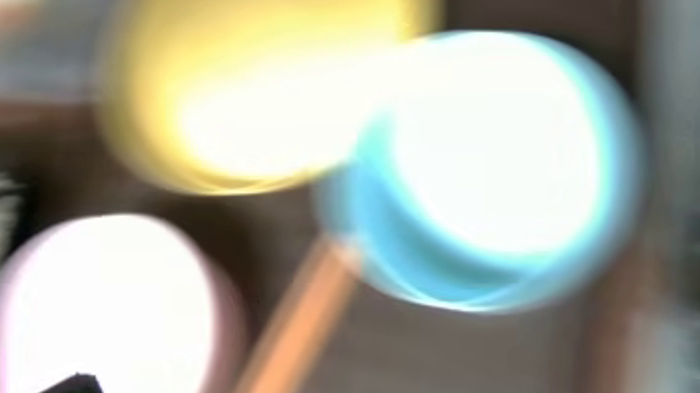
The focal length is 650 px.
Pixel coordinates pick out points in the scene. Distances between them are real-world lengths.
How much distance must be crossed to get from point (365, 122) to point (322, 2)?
11.2 centimetres

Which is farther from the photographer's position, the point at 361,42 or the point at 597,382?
the point at 361,42

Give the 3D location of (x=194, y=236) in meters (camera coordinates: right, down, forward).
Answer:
(-0.083, 0.022, 0.360)

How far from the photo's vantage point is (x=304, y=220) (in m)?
0.34

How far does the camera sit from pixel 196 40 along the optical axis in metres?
0.39

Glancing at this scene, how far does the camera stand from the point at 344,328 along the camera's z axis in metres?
0.31

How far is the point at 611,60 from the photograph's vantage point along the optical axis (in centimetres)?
29.5

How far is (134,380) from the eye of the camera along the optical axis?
1.103 feet

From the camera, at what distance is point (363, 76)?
1.119ft

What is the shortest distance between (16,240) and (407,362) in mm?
256

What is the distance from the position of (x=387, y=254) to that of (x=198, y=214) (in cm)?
13.1

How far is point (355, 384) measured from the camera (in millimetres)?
303

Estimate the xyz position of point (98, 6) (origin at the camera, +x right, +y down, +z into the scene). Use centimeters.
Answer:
(-16.0, -12.2, 43.2)

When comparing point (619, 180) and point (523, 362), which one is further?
point (523, 362)

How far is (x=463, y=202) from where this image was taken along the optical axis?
30.3 cm

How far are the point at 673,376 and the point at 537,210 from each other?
8.9 cm

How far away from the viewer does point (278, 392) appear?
1.037 feet

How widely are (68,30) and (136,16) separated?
0.07 m

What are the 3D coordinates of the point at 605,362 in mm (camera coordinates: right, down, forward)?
(107, 69, 262)

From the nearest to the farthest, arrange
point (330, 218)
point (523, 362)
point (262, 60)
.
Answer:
point (523, 362) → point (330, 218) → point (262, 60)

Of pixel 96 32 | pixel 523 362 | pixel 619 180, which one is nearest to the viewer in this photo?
pixel 619 180

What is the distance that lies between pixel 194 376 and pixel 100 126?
17.4 centimetres
